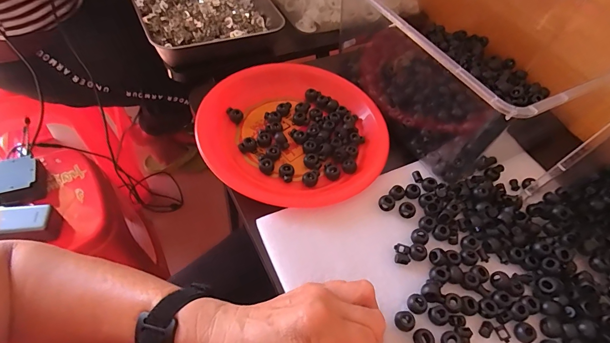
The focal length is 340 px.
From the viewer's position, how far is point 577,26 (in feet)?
1.528

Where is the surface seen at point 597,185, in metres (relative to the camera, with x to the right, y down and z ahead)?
(0.341, 0.017, 0.400)

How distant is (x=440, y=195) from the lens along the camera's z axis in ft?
1.282

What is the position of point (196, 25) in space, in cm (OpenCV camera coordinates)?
(-16.0, -21.5, 50.7)

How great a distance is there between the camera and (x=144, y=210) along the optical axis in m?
1.122

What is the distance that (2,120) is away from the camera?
775mm

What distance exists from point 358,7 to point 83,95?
0.619 meters

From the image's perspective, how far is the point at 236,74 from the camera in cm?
46.6

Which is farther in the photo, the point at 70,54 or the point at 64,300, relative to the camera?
the point at 70,54

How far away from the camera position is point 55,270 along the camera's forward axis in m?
0.303

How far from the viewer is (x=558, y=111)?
50.1 cm

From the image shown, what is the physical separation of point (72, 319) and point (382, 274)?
0.275 m

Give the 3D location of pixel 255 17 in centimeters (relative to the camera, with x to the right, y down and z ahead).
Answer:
(-8.0, -24.9, 55.7)

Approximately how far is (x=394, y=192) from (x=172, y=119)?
2.391ft

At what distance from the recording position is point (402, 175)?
1.357 ft

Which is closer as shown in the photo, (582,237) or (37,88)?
(582,237)

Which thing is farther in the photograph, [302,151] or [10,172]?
[10,172]

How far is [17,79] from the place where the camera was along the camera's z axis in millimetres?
690

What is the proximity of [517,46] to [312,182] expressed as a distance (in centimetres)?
41.6

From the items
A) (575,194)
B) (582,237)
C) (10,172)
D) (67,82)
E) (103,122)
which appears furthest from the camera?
(103,122)

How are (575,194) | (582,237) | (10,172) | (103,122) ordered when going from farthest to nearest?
(103,122), (10,172), (575,194), (582,237)

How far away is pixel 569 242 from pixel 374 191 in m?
0.206

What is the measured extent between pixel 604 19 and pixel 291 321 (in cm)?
53.1
